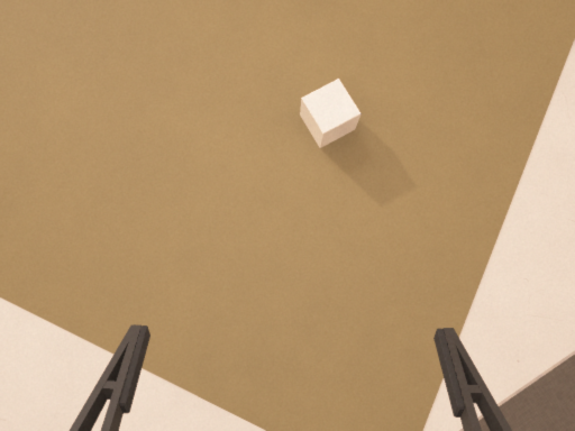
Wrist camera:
For this image, determine the depth of the cube at (329, 112).
=> 22.5 centimetres.
Where along the depth axis is the spot at pixel (167, 112), counting from the camera?
=> Somewhere near 24.6 centimetres.
Depth of the spot at pixel (131, 186) from the viewer?
=> Looks like 23.8 centimetres.
Give me the range from the camera to the spot at pixel (454, 57).
=> 25.3 centimetres.
The spot at pixel (546, 190) is how far from the camera?
=> Roughly 24.0 centimetres.
